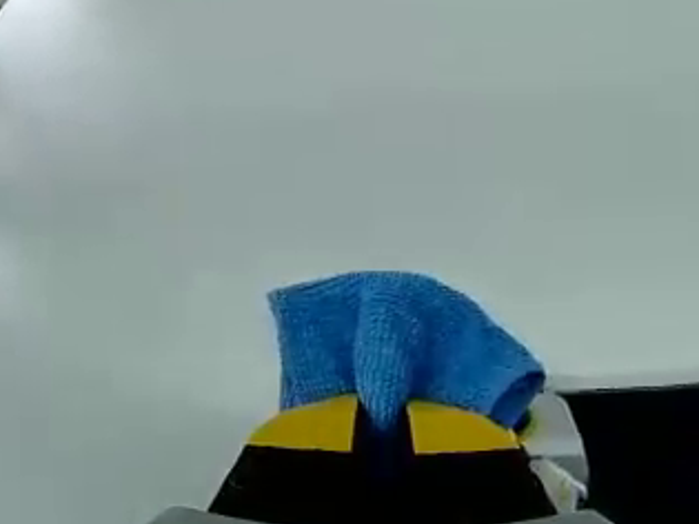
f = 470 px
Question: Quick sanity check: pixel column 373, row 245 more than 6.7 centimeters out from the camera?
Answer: yes

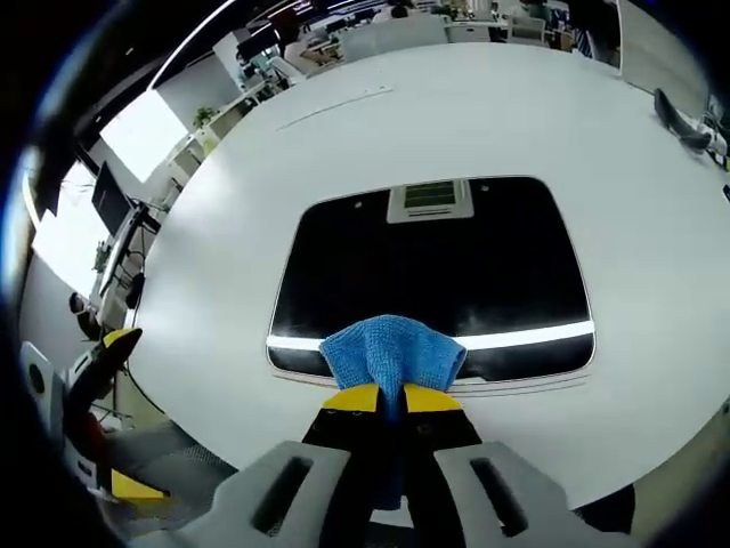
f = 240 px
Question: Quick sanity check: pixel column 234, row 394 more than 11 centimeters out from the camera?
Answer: yes

